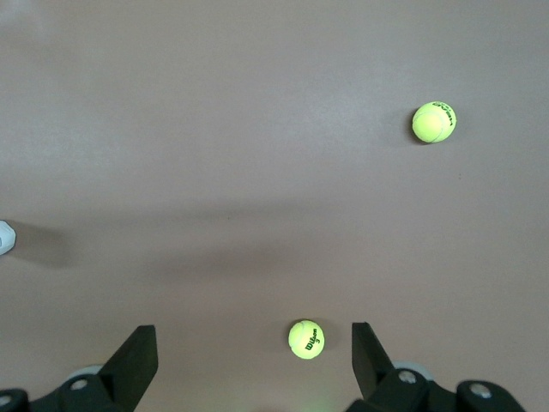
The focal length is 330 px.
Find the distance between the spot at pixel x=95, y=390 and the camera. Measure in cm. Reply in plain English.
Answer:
In camera coordinates, the spot at pixel x=95, y=390 has a depth of 10.2 centimetres.
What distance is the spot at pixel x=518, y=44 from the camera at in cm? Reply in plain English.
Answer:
The distance between the lens and the spot at pixel x=518, y=44 is 56.0 centimetres.
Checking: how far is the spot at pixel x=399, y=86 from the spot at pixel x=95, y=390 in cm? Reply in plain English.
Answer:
The real-world distance between the spot at pixel x=399, y=86 and the spot at pixel x=95, y=390 is approximately 61.7 centimetres.
